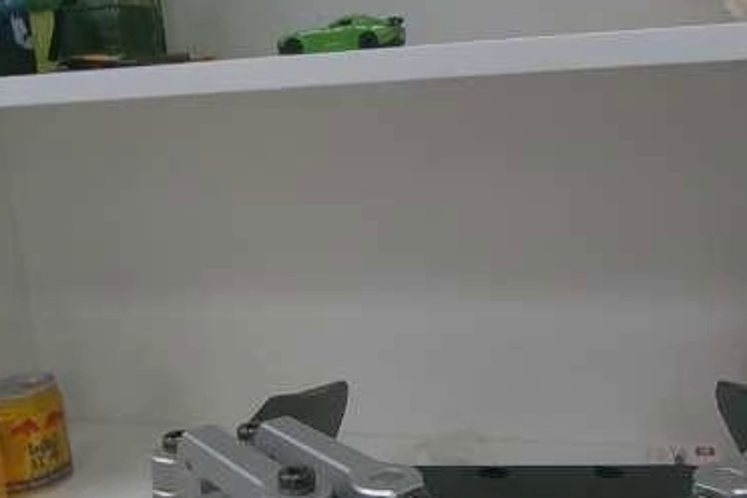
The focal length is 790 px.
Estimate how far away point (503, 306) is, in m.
0.697
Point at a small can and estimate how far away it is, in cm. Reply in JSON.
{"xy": [29, 406], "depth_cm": 65.9}
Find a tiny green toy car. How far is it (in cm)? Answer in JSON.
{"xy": [358, 33], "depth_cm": 48.9}
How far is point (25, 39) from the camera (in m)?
0.601
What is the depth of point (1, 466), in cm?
62.1
